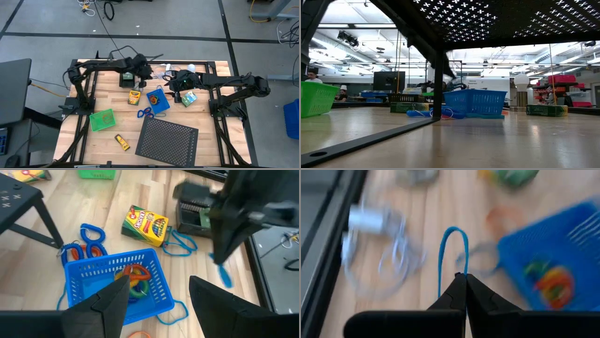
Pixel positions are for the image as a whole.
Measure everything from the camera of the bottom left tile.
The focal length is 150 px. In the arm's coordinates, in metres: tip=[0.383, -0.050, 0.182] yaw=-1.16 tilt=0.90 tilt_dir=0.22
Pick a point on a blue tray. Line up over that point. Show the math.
Blue tray: pixel (99, 284)
Spot straight below the gripper: (131, 315)
Offset right in the picture ≈ -0.061 m
Offset up in the picture ≈ 0.055 m
Picture right, in the arm's axes = (cos(yaw), sin(yaw)) = (cos(-1.16), sin(-1.16)) = (0.399, -0.917)
Picture up, in the arm's axes = (-sin(yaw), cos(yaw)) = (0.917, 0.399)
Move = offset right × picture right + offset up × picture up = -0.061 × (0.399, -0.917) + 0.055 × (0.917, 0.399) = (0.026, 0.078) m
Goal = tip + move = (0.383, -0.050) + (0.026, 0.078) = (0.409, 0.028) m
Length of the move = √(0.026² + 0.078²) = 0.082 m
Lined up before moving (within 0.02 m)? 0.082 ≥ 0.02, so no
